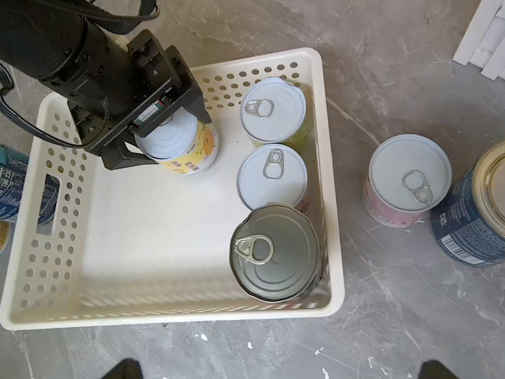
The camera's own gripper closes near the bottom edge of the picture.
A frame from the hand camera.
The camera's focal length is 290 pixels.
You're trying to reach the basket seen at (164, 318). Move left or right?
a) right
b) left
b
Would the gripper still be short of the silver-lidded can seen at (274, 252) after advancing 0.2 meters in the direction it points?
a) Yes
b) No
b
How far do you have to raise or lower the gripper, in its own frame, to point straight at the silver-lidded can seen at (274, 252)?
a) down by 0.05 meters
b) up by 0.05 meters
a
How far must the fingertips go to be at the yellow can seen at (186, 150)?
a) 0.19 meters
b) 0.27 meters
b
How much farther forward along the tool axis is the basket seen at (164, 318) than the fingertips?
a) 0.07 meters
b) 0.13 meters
b
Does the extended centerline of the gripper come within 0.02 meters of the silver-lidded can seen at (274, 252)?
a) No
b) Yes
a
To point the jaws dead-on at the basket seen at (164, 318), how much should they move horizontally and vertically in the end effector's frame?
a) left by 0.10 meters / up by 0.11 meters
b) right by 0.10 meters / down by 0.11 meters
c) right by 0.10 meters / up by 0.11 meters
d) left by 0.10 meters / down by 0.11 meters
d
